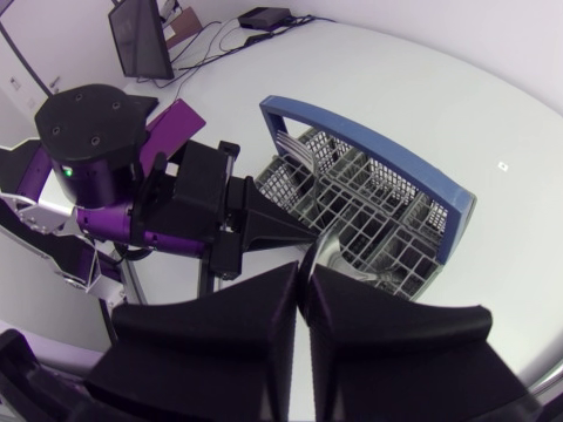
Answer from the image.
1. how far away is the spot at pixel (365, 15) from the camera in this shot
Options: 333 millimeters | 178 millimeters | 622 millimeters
622 millimeters
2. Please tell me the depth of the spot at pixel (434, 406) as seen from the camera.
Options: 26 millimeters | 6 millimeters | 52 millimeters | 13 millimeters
26 millimeters
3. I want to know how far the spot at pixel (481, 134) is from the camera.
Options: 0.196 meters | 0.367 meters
0.367 meters
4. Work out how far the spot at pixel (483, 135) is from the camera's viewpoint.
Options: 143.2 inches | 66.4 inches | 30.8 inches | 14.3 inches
14.3 inches
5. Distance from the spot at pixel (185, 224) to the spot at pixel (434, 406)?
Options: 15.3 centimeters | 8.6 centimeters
15.3 centimeters
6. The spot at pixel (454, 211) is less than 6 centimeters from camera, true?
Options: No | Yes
No
